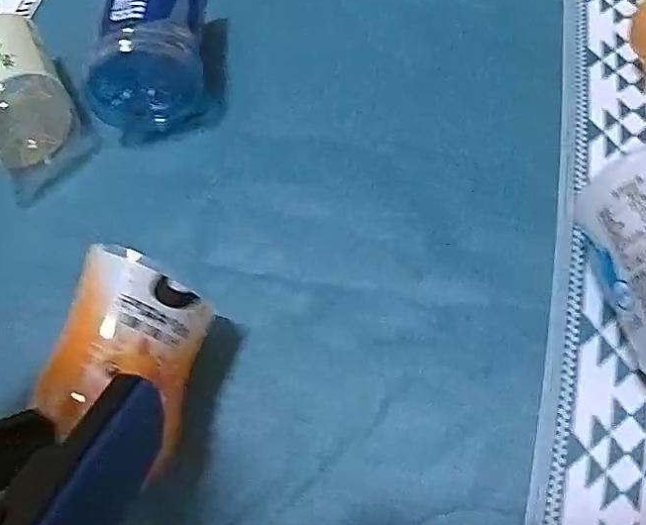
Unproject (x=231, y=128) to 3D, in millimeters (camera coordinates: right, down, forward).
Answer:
(-48, -68, 308)

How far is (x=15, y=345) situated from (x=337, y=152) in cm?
19.3

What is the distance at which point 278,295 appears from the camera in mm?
262

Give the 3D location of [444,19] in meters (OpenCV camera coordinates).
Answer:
(0.064, -0.133, 0.309)

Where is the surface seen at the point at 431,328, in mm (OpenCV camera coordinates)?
(43, 27, 241)

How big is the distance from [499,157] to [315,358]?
4.78 inches

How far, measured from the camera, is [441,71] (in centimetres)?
29.4

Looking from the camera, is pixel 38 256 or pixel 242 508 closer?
pixel 242 508

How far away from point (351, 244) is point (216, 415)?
0.307ft

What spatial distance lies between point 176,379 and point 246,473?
0.152 ft

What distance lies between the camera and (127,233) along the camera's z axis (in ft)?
0.969

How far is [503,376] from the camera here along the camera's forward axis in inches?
8.87

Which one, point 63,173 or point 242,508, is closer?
point 242,508

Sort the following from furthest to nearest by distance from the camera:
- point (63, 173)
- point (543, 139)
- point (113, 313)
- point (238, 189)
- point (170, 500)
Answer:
point (63, 173) > point (238, 189) > point (543, 139) > point (170, 500) > point (113, 313)

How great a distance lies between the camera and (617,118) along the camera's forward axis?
10.22 inches

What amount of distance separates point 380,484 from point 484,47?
0.221m

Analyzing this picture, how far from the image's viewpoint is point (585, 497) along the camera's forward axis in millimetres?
198

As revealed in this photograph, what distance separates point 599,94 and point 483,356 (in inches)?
5.69

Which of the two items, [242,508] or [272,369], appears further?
[272,369]

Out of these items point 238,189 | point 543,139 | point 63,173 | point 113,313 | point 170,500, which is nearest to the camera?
point 113,313

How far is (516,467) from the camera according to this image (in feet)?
0.687

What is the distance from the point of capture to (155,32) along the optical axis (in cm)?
27.2

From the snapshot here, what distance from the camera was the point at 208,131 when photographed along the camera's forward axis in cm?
31.1
